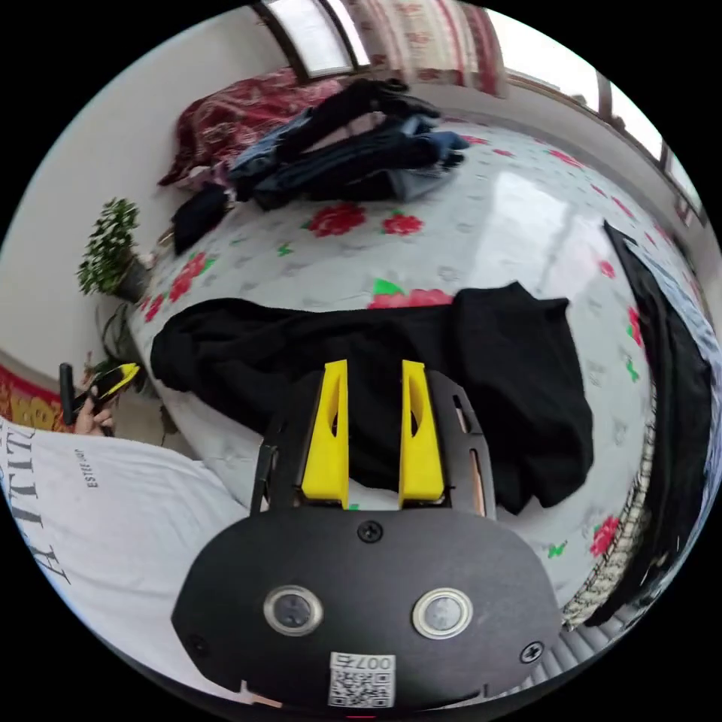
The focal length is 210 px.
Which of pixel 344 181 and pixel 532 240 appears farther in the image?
pixel 344 181

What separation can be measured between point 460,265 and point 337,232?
26.8cm

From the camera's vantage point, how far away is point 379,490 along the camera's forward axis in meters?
0.242

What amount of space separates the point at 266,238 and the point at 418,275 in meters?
0.419

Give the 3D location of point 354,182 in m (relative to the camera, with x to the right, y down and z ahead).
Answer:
(-0.019, -0.445, 0.391)

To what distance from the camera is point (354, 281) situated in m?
0.347

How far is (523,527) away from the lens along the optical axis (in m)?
0.183

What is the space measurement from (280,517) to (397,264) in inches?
14.82

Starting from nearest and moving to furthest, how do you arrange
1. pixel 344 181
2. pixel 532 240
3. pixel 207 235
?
pixel 532 240 < pixel 344 181 < pixel 207 235

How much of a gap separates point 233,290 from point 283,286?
154 mm

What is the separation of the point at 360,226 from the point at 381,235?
61 mm

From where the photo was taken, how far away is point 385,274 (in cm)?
33.8

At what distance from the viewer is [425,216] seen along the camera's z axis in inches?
14.44

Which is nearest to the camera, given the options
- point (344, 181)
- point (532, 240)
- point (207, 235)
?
point (532, 240)

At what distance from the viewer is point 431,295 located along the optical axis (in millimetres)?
307

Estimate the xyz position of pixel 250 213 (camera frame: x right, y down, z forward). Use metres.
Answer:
(-0.384, -0.527, 0.547)

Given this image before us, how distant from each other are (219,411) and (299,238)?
40.5 centimetres

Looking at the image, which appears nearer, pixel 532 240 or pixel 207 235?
pixel 532 240

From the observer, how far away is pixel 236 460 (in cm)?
29.1

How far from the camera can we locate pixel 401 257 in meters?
0.343

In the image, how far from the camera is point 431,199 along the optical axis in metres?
0.381

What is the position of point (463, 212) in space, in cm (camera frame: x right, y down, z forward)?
(21.7, -33.5, 35.1)

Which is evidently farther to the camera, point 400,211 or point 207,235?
point 207,235
